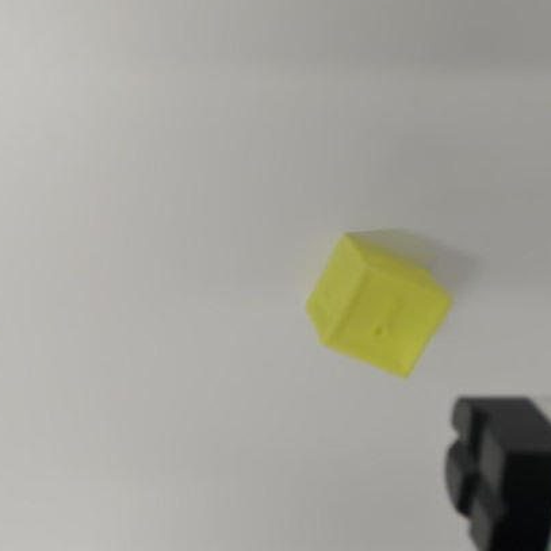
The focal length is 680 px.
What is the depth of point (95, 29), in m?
0.382
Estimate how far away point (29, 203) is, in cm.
41.2
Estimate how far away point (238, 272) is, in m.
0.428
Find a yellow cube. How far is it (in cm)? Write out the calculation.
Position in the image: (379, 305)
Edge pixels: (320, 278), (431, 336)
Span in the image = sqrt((431 - 320)^2 + (336 - 278)^2) = 125 px
Actual span: about 7.1 cm
Distance = focal length * actual span / span in the image = 680 * 7.1 / 125 = 38.6 cm
